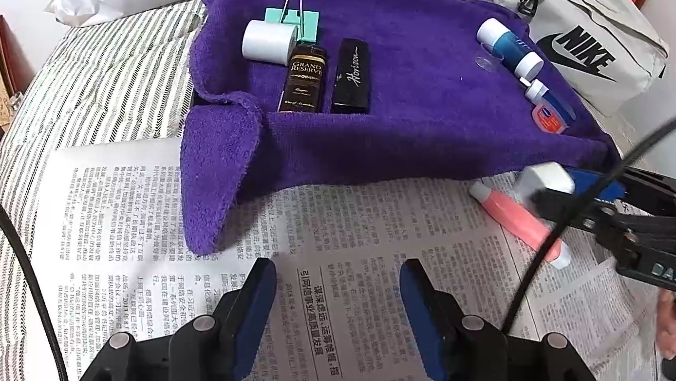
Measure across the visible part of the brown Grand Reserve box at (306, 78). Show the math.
Real span ≈ 2.4 cm
Opposite edges: (286, 75), (325, 82)
Span in the image = √((325 - 286)² + (82 - 75)²) = 40 px
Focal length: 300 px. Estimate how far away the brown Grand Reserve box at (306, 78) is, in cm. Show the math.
Distance = focal length · real span / span in the image = 300 · 2.4 / 40 = 18.0 cm
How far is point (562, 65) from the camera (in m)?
0.295
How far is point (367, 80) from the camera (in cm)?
18.4
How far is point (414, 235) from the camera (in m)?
0.150
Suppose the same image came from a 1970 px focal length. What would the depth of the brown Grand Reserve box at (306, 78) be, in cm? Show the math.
Distance = focal length · real span / span in the image = 1970 · 2.4 / 40 = 118.2 cm
